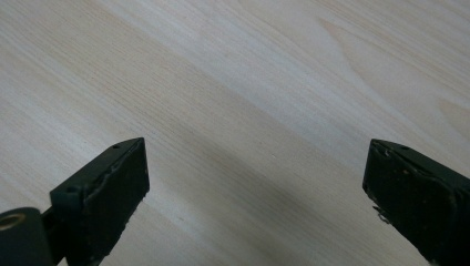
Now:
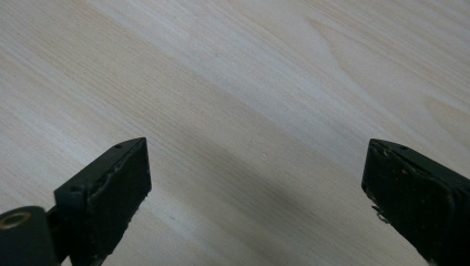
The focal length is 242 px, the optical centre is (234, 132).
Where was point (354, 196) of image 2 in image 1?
[364, 200]
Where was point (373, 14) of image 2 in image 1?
[386, 15]
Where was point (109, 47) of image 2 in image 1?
[119, 47]
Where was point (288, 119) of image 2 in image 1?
[298, 120]
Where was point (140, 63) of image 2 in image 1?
[150, 63]
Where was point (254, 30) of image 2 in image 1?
[264, 30]
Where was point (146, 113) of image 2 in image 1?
[156, 113]
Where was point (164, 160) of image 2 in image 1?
[173, 160]
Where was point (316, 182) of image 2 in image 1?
[326, 185]
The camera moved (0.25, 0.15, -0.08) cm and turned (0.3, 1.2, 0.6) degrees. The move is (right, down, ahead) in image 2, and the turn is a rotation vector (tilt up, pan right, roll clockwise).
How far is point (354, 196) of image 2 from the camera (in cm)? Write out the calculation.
In image 1: (364, 200)
Lens distortion: small
Corrected for the turn = (364, 200) rotated by (-0.3, -1.2, -0.6) degrees = (358, 199)
Disparity in x = 358 - 354 = 4 px, too small to triangulate
Depth ≈ 13.7 cm
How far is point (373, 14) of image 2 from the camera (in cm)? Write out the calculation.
In image 1: (386, 15)
Lens distortion: small
Corrected for the turn = (386, 15) rotated by (-0.3, -1.2, -0.6) degrees = (377, 16)
Disparity in x = 377 - 373 = 4 px, too small to triangulate
Depth ≈ 15.6 cm
